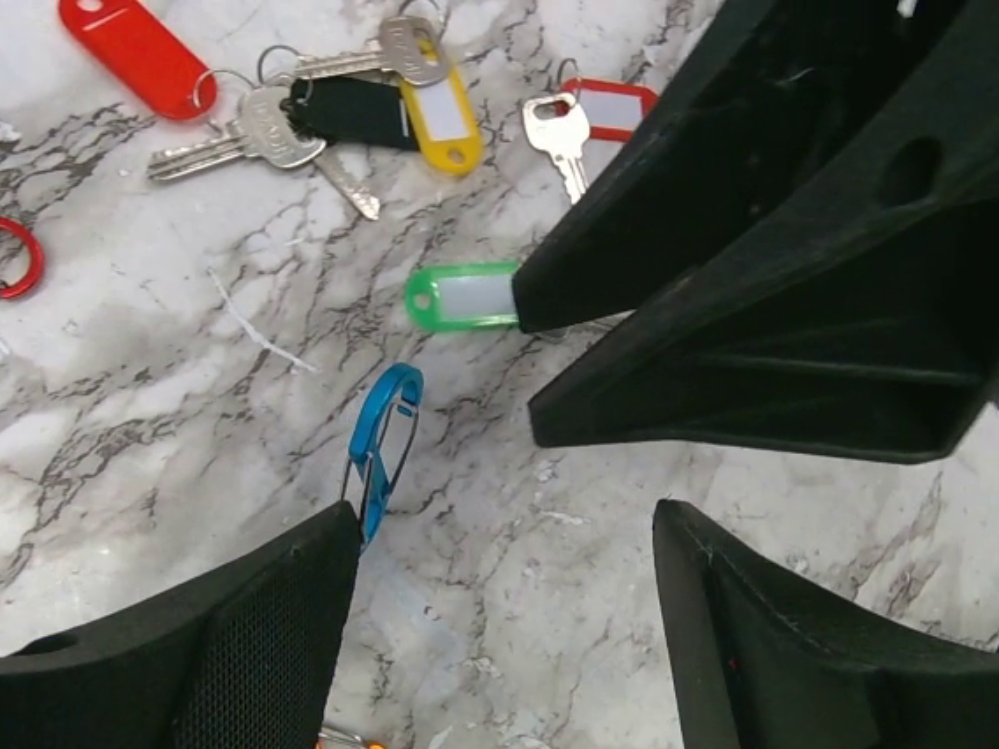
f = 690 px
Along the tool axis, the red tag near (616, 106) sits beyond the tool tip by 19 centimetres.
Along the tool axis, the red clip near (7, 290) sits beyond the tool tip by 6 centimetres.
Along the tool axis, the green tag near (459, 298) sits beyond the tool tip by 10 centimetres.
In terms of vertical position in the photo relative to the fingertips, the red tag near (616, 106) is further up.
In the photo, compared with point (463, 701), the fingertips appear higher.
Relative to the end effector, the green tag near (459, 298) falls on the left.
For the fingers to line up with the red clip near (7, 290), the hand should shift 13 centimetres to the left.
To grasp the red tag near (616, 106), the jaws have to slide right.
